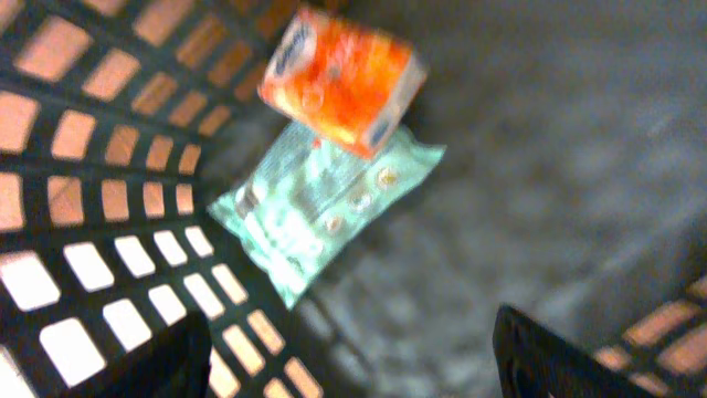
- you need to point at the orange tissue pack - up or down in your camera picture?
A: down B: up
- B: up
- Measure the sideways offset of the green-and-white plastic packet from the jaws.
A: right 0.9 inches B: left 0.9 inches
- B: left 0.9 inches
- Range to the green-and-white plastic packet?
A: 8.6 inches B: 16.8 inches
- A: 8.6 inches
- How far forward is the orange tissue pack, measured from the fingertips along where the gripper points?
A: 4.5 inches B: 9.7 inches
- A: 4.5 inches
